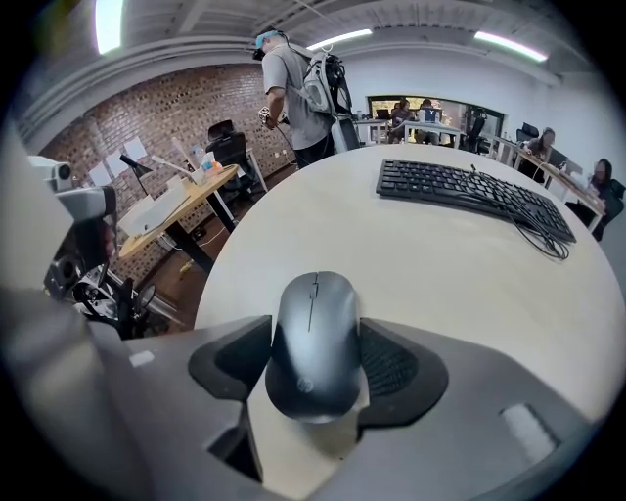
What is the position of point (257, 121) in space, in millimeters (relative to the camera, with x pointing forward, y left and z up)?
(2208, 1107, 2357)

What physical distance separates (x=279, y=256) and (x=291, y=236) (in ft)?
0.121

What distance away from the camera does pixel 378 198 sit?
0.221m

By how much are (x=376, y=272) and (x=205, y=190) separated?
0.771 metres

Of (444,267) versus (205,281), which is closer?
(444,267)

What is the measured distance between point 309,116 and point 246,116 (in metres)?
2.301

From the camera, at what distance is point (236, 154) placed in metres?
1.535

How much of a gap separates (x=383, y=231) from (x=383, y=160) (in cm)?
19.7

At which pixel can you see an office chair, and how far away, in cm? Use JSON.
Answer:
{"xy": [228, 146], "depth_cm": 139.7}

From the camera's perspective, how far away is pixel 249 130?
7.086 feet

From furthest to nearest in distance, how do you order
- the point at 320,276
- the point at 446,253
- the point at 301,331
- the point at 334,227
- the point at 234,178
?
the point at 234,178 > the point at 334,227 > the point at 446,253 > the point at 320,276 > the point at 301,331

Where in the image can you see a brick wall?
(186, 107)

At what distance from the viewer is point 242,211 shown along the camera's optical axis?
2.025m

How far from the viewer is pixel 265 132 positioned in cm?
243.8

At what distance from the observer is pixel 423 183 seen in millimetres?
191

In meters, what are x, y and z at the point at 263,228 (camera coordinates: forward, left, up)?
(0.228, 0.084, 0.028)

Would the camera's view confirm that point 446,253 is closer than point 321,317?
No

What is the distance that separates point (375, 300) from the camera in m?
0.117

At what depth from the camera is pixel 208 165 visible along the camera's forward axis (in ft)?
2.218
